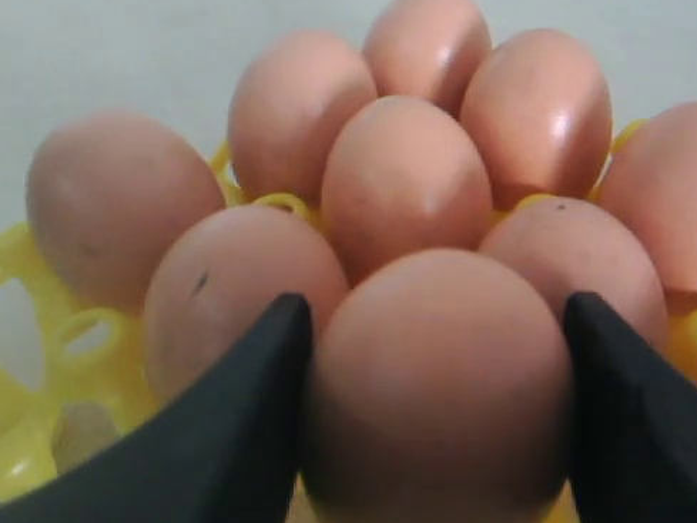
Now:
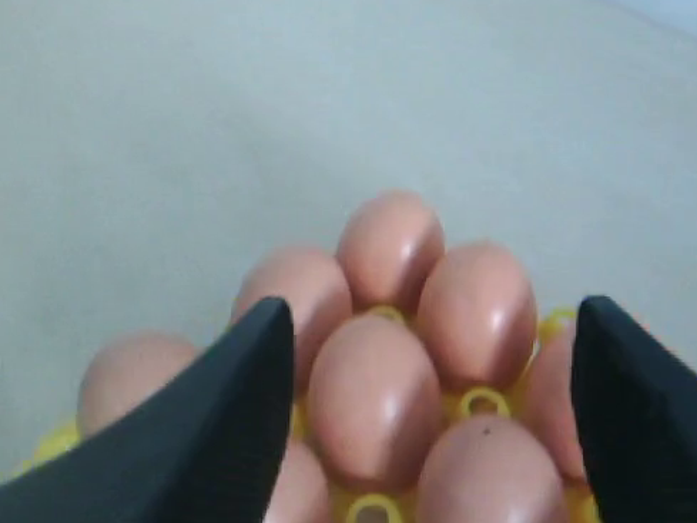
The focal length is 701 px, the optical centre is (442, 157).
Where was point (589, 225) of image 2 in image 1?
[659, 72]
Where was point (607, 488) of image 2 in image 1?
on the gripper
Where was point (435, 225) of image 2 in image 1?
[481, 24]
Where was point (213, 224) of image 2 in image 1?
[221, 69]
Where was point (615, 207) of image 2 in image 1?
[689, 53]
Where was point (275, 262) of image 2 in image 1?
[283, 48]
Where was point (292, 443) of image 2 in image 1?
[301, 233]
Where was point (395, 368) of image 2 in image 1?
[434, 153]
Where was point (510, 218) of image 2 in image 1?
hidden
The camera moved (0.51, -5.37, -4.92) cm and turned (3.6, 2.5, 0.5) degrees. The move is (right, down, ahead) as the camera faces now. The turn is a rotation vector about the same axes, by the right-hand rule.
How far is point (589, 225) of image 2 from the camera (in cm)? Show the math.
Same point in image 1: (659, 72)
Lens distortion: small
Without the rotation = (659, 72) rotated by (-3.6, -2.5, -0.5) degrees = (624, 115)
Shift in y = 115 - 225 = -110 px
Pixels from centre = 115 - 157 = -42 px
Depth = (focal length * move down - pixels from centre * move ahead) / shift = (701 * (-5.37) - (-42) * (-4.92)) / (-110) = (-3764.37 - 206.64) / (-110) = -3971.01 / (-110) = 36.1 cm
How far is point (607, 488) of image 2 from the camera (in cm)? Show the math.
Same point in image 1: it moves with the camera, so can't triangulate
Depth ~ 10.1 cm
